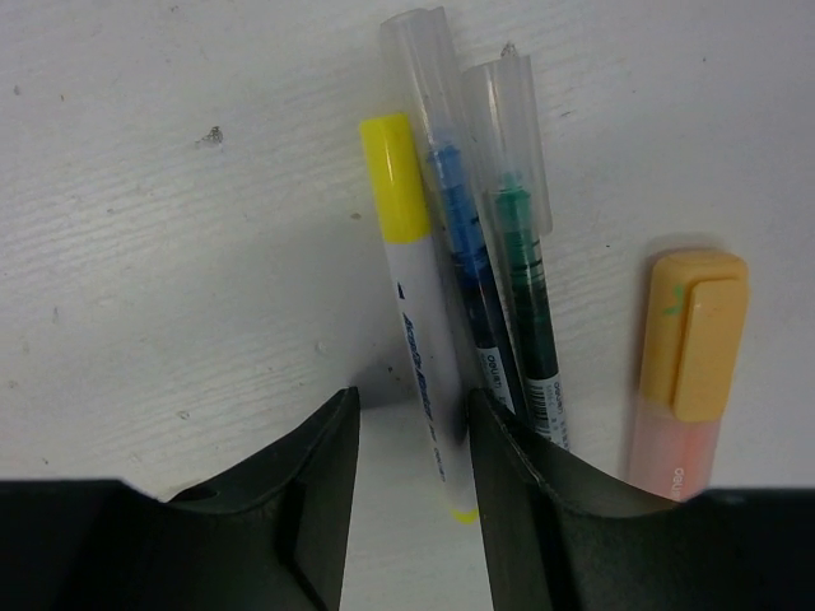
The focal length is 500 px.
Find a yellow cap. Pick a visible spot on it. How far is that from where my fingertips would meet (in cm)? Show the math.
Where the fingertips would meet: pixel (413, 373), depth: about 14.9 cm
Yellow cap: pixel (389, 147), depth: about 11.7 cm
Forward = object depth - fingertip depth = 11.7 - 14.9 = -3.2 cm
Right of the fingertips: about -0.5 cm
Down from the fingertips: about -5.7 cm
Straight-line distance = sqrt(forward^2 + right^2 + down^2) = sqrt((-3.2)^2 + (-0.5)^2 + (-5.7)^2) = 6.6 cm
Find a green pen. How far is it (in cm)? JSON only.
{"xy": [499, 88], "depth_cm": 12.3}
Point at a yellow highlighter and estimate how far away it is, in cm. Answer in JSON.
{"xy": [701, 292], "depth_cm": 12.8}
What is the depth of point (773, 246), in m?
0.14
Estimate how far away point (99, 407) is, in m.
0.15
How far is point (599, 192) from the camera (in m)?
0.13
